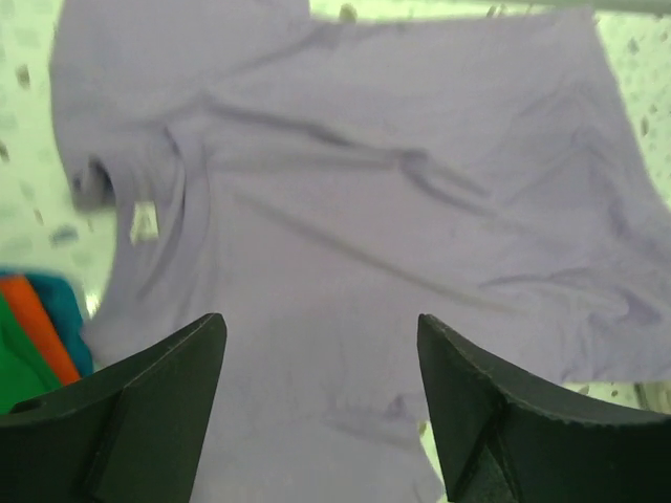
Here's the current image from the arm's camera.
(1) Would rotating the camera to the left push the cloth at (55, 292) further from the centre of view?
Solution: No
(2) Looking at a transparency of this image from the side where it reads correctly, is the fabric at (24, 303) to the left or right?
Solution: Left
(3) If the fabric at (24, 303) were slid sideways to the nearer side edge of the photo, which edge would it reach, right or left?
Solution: Left
